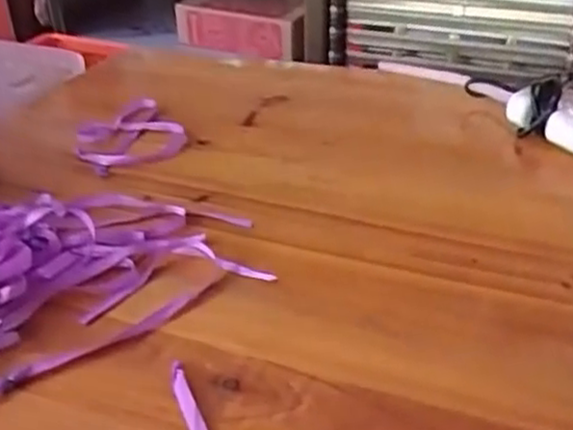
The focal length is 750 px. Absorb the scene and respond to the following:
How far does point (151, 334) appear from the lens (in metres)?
0.517

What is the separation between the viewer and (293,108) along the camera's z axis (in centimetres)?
89.8

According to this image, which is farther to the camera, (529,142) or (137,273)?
(529,142)

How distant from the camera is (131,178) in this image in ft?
2.422

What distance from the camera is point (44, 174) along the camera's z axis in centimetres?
81.9

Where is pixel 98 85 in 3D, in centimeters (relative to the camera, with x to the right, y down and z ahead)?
(-24.5, -16.9, 98.3)

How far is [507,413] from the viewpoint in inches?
17.28

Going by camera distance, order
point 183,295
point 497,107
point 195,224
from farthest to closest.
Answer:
1. point 497,107
2. point 195,224
3. point 183,295

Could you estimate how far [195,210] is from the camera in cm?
65.4

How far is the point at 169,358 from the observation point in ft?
1.619

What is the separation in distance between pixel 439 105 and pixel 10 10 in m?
1.456

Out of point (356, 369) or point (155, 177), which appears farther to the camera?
point (155, 177)

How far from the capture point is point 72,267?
581mm

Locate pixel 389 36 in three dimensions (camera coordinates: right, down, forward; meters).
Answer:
(0.221, -0.384, 1.602)

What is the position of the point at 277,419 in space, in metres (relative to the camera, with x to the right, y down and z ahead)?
(-0.005, 0.122, 0.445)

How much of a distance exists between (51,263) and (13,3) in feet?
5.316

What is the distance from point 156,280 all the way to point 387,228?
19.0cm

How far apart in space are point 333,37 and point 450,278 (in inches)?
47.69

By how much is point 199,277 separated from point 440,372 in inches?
7.66

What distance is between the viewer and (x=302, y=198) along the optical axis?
26.64 inches

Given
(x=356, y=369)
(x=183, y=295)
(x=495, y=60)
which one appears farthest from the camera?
(x=495, y=60)

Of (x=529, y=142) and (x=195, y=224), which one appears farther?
(x=529, y=142)

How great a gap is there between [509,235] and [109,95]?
0.551 meters
